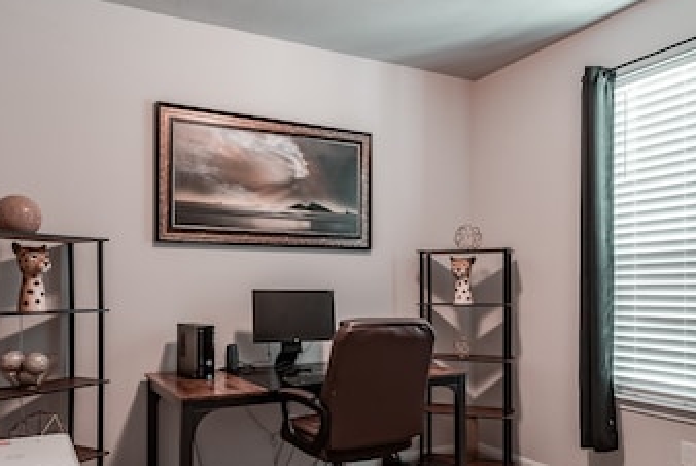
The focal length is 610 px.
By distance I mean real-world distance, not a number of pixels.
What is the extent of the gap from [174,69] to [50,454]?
2288 mm

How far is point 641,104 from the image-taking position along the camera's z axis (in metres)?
3.24

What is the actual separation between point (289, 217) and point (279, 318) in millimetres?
619

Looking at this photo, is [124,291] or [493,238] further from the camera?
[493,238]

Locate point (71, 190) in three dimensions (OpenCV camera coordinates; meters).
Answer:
(-1.37, -0.21, 3.02)

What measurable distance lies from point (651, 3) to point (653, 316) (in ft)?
5.15

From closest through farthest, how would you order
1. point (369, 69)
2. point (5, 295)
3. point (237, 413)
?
point (5, 295), point (237, 413), point (369, 69)

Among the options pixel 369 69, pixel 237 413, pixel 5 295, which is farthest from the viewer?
pixel 369 69

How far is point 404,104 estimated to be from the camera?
4094 millimetres

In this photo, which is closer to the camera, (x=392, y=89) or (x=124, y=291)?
(x=124, y=291)

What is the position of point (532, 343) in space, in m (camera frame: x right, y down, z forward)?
(1.12, 0.67, 3.73)

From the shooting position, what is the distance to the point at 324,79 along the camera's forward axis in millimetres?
3803

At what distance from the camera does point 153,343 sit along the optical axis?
318cm

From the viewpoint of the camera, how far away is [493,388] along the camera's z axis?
13.1ft

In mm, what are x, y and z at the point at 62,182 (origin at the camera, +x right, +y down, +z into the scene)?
(-1402, -244, 3002)

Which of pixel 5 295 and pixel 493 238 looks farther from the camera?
pixel 493 238

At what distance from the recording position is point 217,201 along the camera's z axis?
338 centimetres

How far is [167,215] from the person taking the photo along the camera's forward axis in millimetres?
3240

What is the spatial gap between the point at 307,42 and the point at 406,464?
2630mm

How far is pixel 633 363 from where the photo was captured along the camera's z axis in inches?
126

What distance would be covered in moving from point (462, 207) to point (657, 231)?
1.40 m

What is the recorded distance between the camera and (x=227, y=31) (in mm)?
3483

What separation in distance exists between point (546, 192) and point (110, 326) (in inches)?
101
